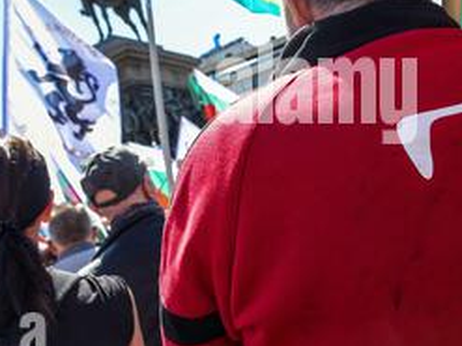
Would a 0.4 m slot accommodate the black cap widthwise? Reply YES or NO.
YES.
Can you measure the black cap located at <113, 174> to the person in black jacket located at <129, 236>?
0.33 m.
